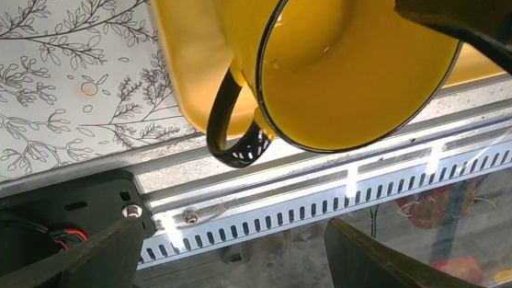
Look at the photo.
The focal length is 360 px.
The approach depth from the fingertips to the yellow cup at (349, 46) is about 0.100 m.
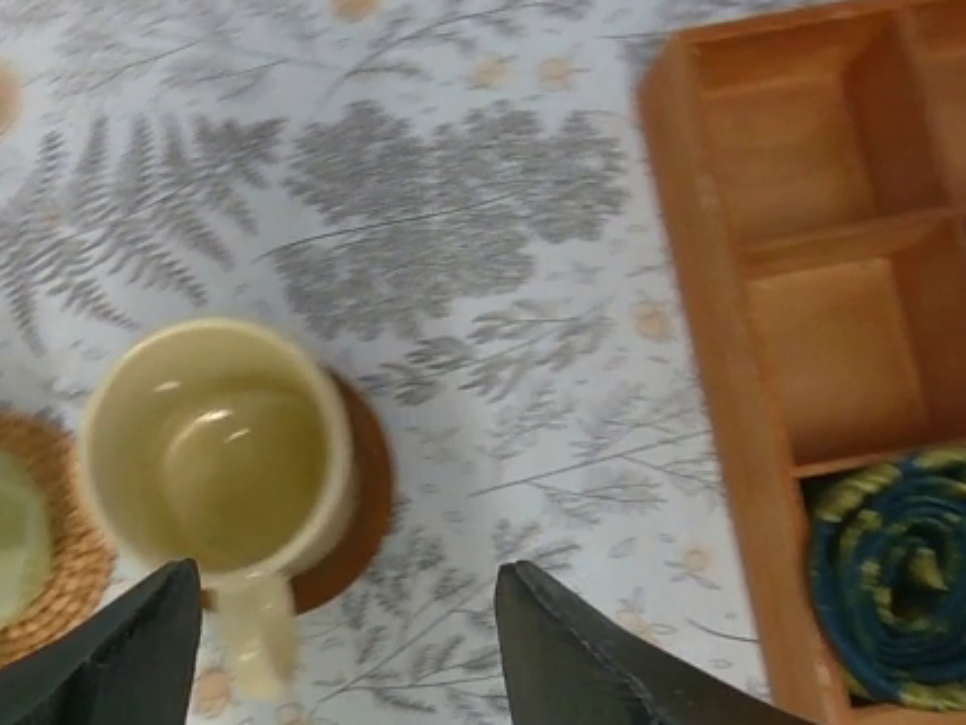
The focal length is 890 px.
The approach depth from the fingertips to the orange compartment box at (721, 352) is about 0.172 m.
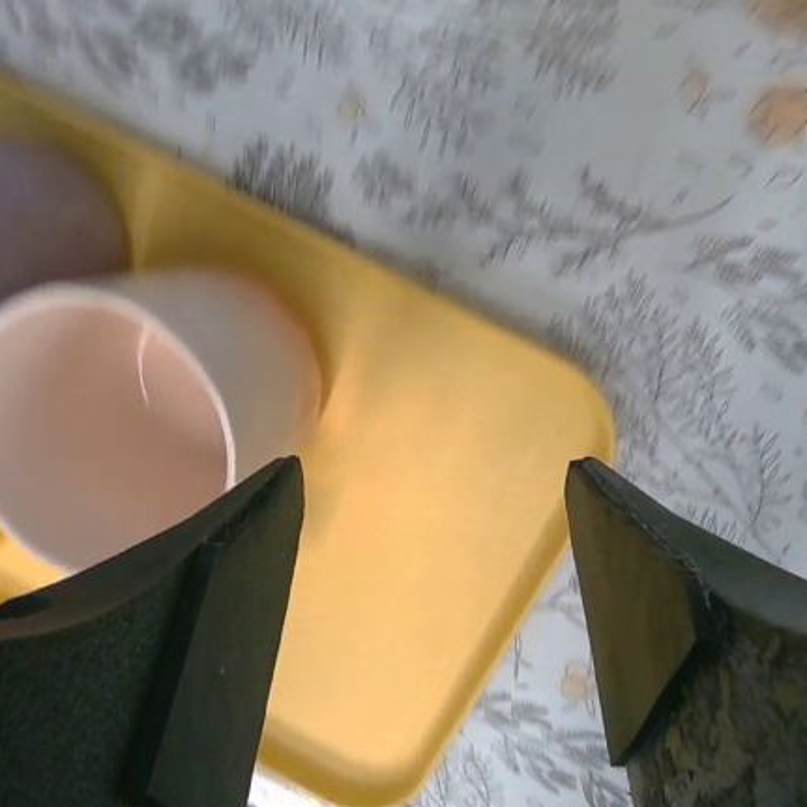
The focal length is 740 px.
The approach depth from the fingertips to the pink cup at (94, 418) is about 0.073 m.
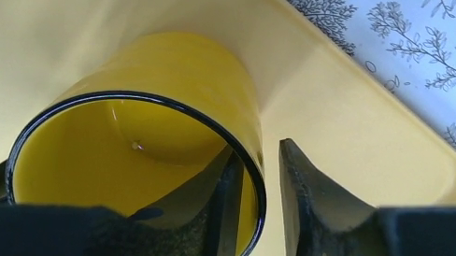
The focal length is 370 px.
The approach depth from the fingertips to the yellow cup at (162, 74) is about 0.007 m.
